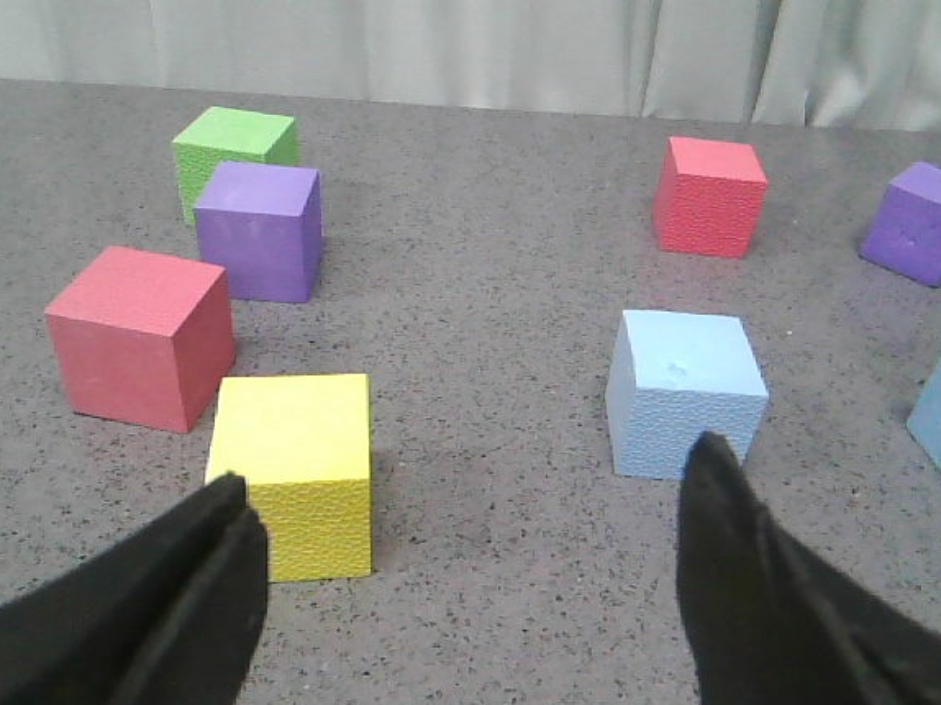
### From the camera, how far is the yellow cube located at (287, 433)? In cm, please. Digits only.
31.7

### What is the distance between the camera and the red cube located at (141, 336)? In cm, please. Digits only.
36.0

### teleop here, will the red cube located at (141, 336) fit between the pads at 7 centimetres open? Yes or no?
No.

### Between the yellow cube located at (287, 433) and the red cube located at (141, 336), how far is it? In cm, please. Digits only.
9.5

